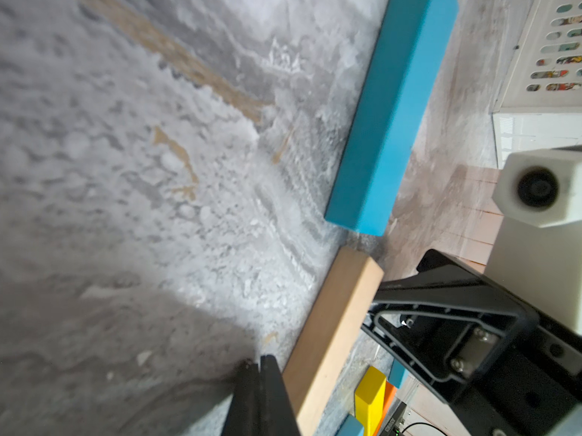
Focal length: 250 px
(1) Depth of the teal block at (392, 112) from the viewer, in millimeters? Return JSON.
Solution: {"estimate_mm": 93}
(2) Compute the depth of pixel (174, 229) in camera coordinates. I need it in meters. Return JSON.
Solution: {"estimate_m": 0.055}
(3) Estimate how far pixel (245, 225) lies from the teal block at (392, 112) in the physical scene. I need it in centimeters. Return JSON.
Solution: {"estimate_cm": 6.4}
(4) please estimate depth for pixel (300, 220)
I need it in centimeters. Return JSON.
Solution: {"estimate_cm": 9.3}
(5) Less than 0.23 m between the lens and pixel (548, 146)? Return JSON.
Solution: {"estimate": false}
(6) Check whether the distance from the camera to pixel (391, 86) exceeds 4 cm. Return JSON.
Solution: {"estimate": true}
